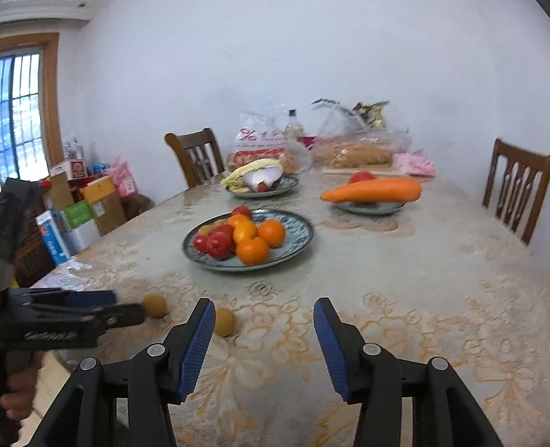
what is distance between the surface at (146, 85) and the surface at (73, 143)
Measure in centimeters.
79 centimeters.
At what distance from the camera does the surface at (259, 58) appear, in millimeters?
1139 millimeters.
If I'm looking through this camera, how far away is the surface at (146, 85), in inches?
52 inches.
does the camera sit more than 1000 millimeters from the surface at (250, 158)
Nope.
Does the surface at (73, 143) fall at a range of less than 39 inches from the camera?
Nope.
